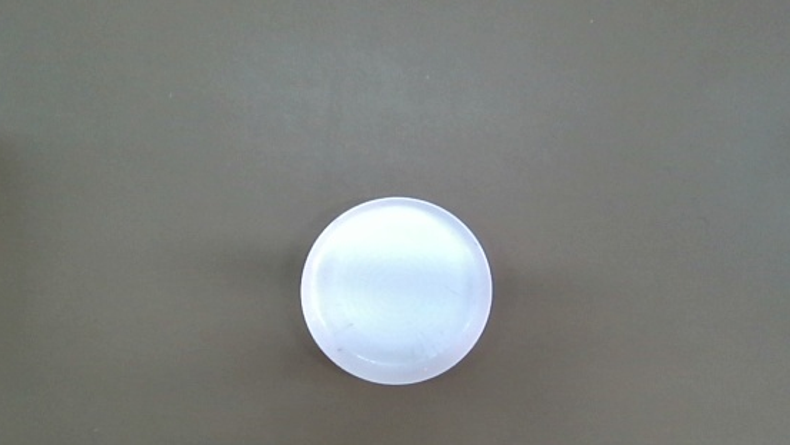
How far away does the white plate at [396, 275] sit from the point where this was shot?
54.4 cm
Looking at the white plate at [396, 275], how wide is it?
18.3 cm
